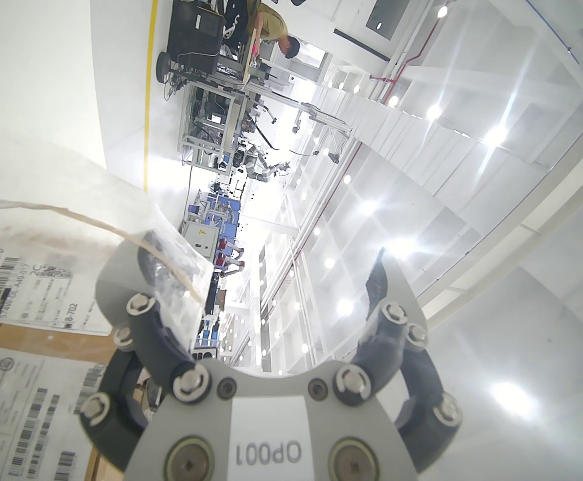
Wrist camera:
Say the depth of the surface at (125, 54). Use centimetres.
128.7 centimetres
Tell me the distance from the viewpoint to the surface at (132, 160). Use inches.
72.7 inches
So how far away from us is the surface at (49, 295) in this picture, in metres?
0.181 metres
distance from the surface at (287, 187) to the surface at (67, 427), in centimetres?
809.0 centimetres
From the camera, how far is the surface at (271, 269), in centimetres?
820.9 centimetres
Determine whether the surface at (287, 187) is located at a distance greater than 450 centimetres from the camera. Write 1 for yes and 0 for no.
1
